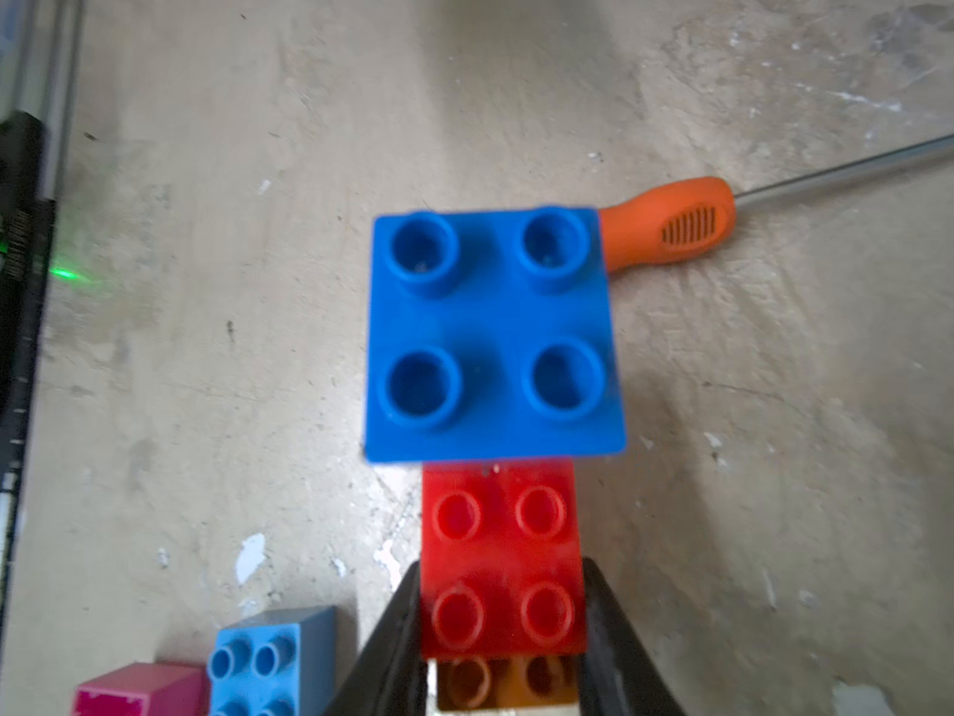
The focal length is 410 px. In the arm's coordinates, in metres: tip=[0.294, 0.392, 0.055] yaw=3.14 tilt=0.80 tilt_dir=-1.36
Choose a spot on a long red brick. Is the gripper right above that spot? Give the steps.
Long red brick: at (501, 555)
Going straight down, the gripper lands at: (500, 583)
Offset right in the image ≈ 0.004 m
Offset up in the image ≈ 0.008 m
Image right, in the arm's axes = (cos(yaw), sin(yaw)) = (cos(3.14), sin(3.14)) = (-1.000, 0.002)
Image up, in the arm's axes = (-sin(yaw), cos(yaw)) = (-0.002, -1.000)
Move = offset right × image right + offset up × image up = 0.004 × (-1.000, 0.002) + 0.008 × (-0.002, -1.000) = (-0.004, -0.008) m
New position = tip + move = (0.294, 0.392) + (-0.004, -0.008) = (0.290, 0.384) m
Distance to move = √((-0.004)² + (-0.008)²) = 0.009 m
Lined up (within 0.02 m)? 0.009 < 0.02, so yes
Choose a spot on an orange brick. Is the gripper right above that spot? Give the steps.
Orange brick: at (504, 684)
Going straight down, the gripper lands at: (500, 583)
Offset right in the image ≈ 0.004 m
Offset up in the image ≈ -0.013 m
Image right, in the arm's axes = (cos(yaw), sin(yaw)) = (cos(3.14), sin(3.14)) = (-1.000, 0.002)
Image up, in the arm's axes = (-sin(yaw), cos(yaw)) = (-0.002, -1.000)
Move = offset right × image right + offset up × image up = 0.004 × (-1.000, 0.002) + (-0.013) × (-0.002, -1.000) = (-0.004, 0.013) m
New position = tip + move = (0.294, 0.392) + (-0.004, 0.013) = (0.290, 0.405) m
Distance to move = √((-0.004)² + 0.013²) = 0.014 m
Lined up (within 0.02 m)? 0.014 < 0.02, so yes
